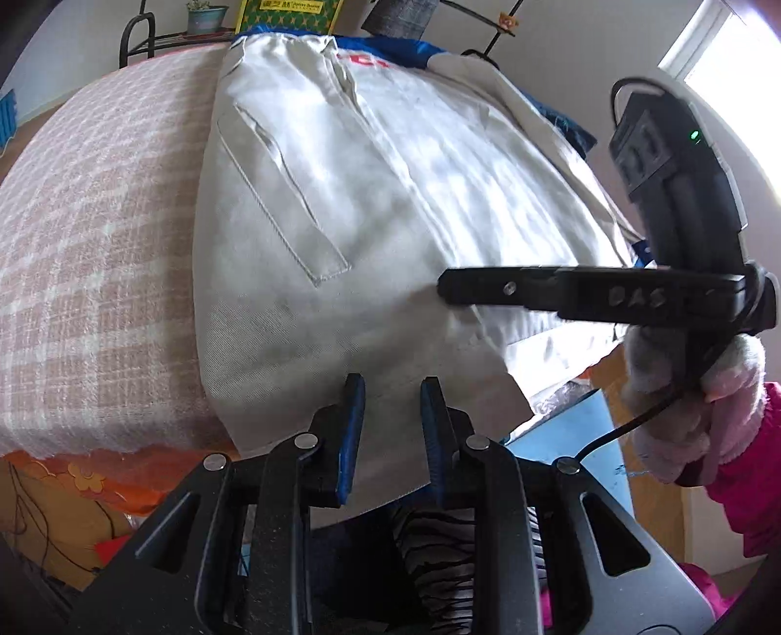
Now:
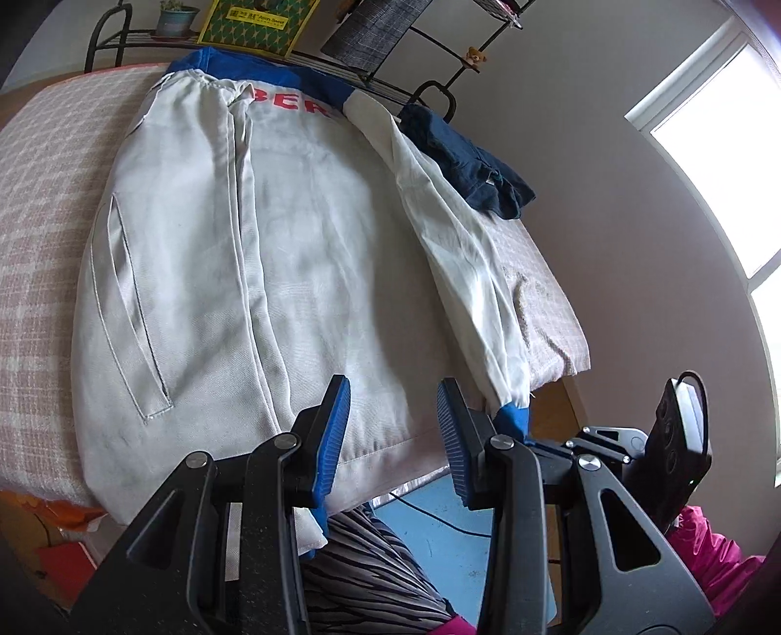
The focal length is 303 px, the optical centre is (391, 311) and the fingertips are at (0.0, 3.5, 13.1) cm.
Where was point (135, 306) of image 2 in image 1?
[288, 179]
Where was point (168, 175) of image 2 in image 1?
[287, 95]
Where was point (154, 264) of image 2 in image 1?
[301, 151]
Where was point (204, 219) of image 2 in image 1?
[334, 130]
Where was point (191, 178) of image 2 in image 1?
[308, 101]
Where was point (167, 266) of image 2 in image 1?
[312, 157]
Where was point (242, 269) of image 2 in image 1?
[392, 163]
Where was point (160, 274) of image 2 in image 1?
[309, 159]
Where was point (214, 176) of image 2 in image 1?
[328, 103]
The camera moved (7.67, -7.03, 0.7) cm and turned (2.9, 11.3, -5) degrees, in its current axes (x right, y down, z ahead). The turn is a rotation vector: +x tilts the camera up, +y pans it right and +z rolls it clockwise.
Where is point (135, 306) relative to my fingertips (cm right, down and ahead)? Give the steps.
Same point in image 1: (288, 179)
Lens distortion: too large to triangulate
Estimated depth ≈ 13.8 cm
Right of the camera ≈ -15.9 cm
Down from the camera ≈ -0.3 cm
From the fingertips = (right, down, depth) - fingertips = (-15.9, -0.3, 13.8) - (0.0, 3.5, 13.1) = (-15.9, -3.8, 0.7) cm
If I closed now, would that point be between the fingertips? no
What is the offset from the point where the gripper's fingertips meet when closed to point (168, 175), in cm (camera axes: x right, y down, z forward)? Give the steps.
Same point in image 1: (287, 95)
Lens distortion: too large to triangulate
Estimated depth ≈ 17.8 cm
Right of the camera ≈ -18.1 cm
Down from the camera ≈ -11.0 cm
From the fingertips = (right, down, depth) - fingertips = (-18.1, -11.0, 17.8) - (0.0, 3.5, 13.1) = (-18.1, -14.5, 4.7) cm
If I closed now, would that point be between the fingertips? no
